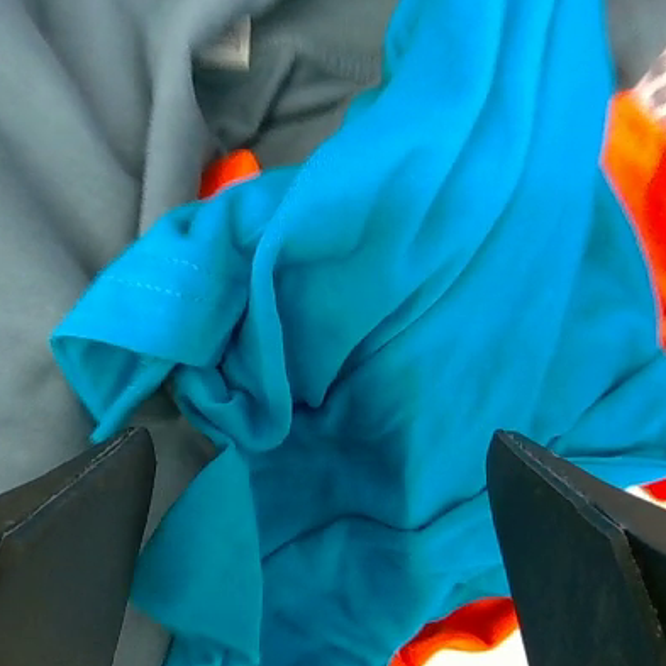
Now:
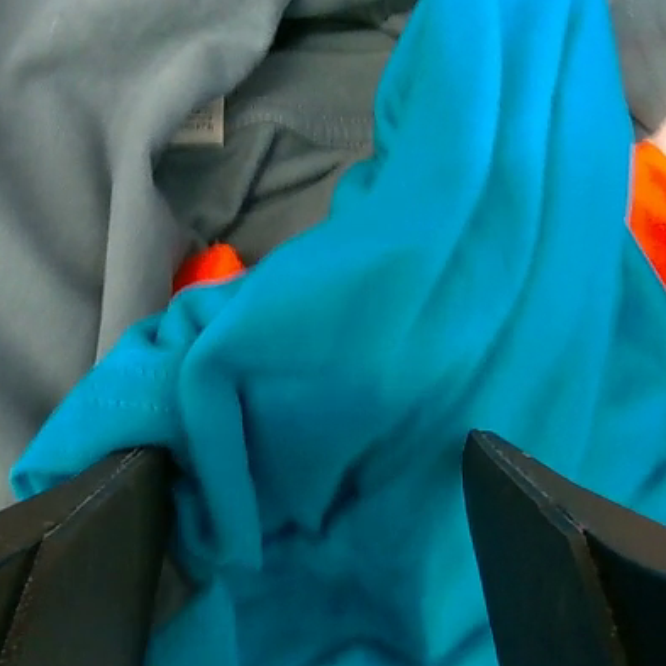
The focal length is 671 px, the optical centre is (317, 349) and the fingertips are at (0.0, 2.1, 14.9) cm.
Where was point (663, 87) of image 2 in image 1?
[643, 42]
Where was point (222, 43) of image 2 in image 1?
out of view
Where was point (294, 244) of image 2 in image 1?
[329, 142]
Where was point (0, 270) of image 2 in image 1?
[60, 140]
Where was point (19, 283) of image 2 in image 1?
[75, 155]
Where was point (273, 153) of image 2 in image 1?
[291, 79]
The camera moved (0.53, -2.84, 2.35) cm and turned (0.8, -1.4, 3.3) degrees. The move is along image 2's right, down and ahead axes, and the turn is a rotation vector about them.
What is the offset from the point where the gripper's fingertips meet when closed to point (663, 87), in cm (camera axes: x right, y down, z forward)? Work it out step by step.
Match in image 1: (643, 42)
Lens distortion: small
Without the rotation = (643, 42) rotated by (-0.8, 1.4, -3.3) degrees = (643, 31)
Shift in y = 31 - 87 = -56 px
Pixels from centre = 31 - 349 = -318 px
Depth = (focal length * move down - pixels from centre * move ahead) / shift = (671 * (-2.84) - (-318) * 2.35) / (-56) = (-1905.64 - (-747.3)) / (-56) = -1158.34 / (-56) = 20.7 cm
Right of the camera ~ 10.8 cm
Down from the camera ~ -8.2 cm
Offset = (right, down, depth) - fingertips = (10.8, -8.2, 20.7) - (0.0, 2.1, 14.9) = (10.8, -10.3, 5.8) cm
Between the fingers? no
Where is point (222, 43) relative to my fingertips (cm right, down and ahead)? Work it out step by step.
Match in image 1: out of view, so can't triangulate
Estimated depth ~ 17.4 cm
Right of the camera = (x - centre x) * depth / focal length = (222 - 317) * 17.4 / 671 = -2.5 cm
Down from the camera = (y - centre y) * depth / focal length = (43 - 349) * 17.4 / 671 = -7.9 cm
Offset = (right, down, depth) - fingertips = (-2.5, -7.9, 17.4) - (0.0, 2.1, 14.9) = (-2.5, -10.0, 2.5) cm
Between the fingers? no
